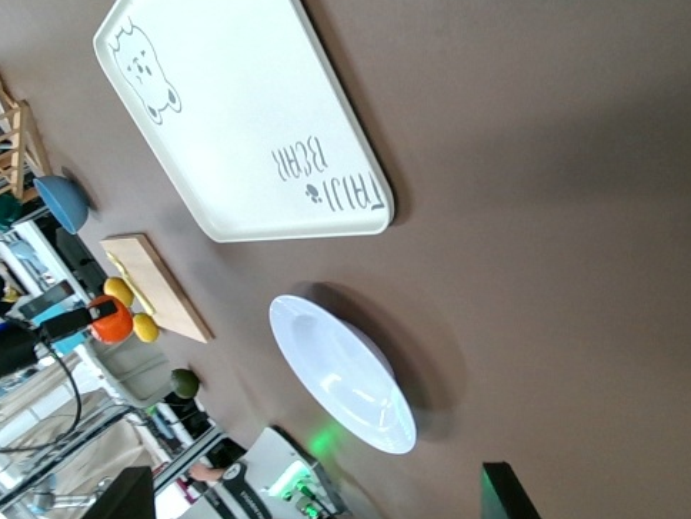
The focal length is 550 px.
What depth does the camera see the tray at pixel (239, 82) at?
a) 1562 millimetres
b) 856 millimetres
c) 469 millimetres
c
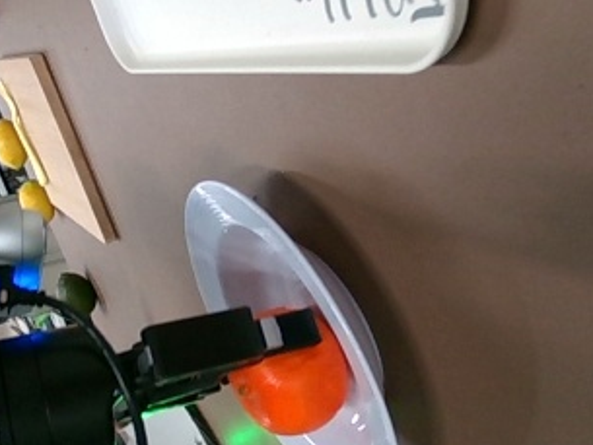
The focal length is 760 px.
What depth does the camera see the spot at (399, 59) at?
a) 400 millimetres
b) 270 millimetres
b
